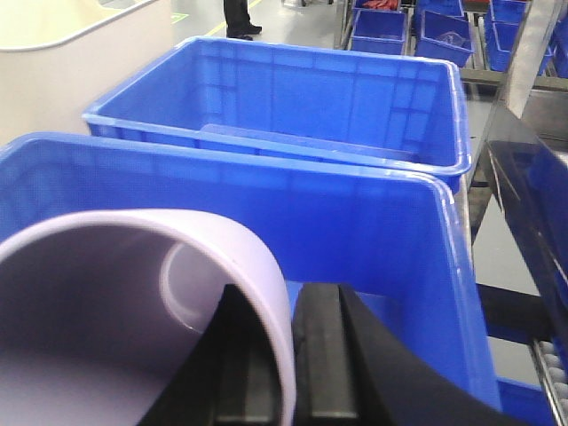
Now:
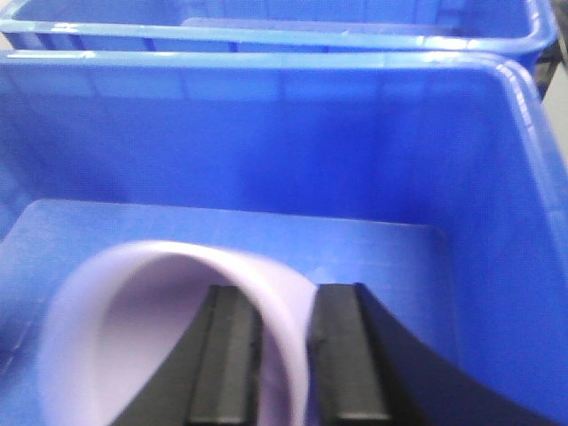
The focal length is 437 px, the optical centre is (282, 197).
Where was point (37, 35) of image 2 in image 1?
[114, 128]
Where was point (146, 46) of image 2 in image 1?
[194, 144]
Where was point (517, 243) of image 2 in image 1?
[437, 293]
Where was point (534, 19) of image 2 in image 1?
[460, 154]
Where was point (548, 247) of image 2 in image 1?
[451, 289]
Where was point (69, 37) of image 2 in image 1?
[138, 132]
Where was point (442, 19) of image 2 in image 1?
[406, 146]
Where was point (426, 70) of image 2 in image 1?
[385, 180]
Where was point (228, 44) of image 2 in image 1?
[254, 149]
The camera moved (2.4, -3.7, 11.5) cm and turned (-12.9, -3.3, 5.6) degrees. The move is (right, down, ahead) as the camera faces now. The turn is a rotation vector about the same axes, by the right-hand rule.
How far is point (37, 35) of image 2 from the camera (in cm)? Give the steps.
In image 1: (114, 128)
Lens distortion: small
With the camera's turn undone = (114, 128) rotated by (12.9, 3.3, -5.6) degrees = (122, 41)
Disparity in x = 122 − 37 = 85 px
Pixels from centre = 122 − 282 = -160 px
Depth = (focal length × move right − pixels from centre × move ahead) / disparity = (437 × 2.4 − (-160) × 11.5) / 85 = (1048.8 − (-1840)) / 85 = 2888.8 / 85 = 34.0 cm
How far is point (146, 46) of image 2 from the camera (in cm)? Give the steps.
In image 1: (194, 144)
Lens distortion: small
With the camera's turn undone = (194, 144) rotated by (12.9, 3.3, -5.6) degrees = (206, 49)
Disparity in x = 206 − 146 = 60 px
Pixels from centre = 206 − 282 = -76 px
Depth = (focal length × move right − pixels from centre × move ahead) / disparity = (437 × 2.4 − (-76) × 11.5) / 60 = (1048.8 − (-874)) / 60 = 1922.8 / 60 = 32.0 cm
